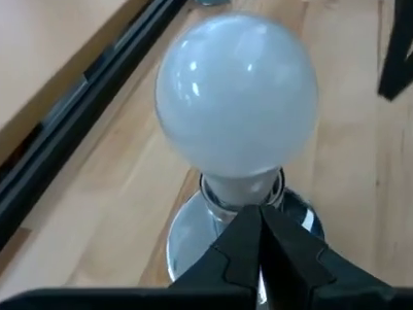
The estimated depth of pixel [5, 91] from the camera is 14 inches.
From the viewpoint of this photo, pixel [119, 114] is 12 inches away.
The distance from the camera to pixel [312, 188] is 9 inches.
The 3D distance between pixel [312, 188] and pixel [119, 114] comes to 7 inches.
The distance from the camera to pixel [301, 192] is 9 inches.
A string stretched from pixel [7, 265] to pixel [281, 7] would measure 15 inches.
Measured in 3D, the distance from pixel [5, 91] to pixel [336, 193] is 13 inches.
